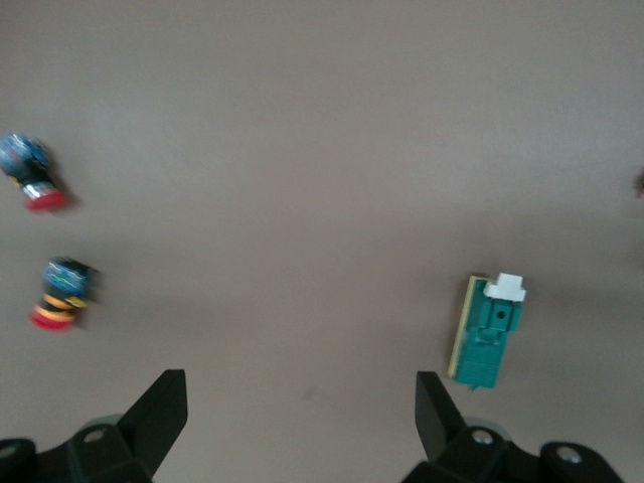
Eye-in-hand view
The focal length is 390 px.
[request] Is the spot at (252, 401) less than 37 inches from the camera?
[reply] yes
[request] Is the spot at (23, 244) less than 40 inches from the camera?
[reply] yes
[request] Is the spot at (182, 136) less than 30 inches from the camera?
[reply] yes
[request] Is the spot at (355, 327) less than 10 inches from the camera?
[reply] no
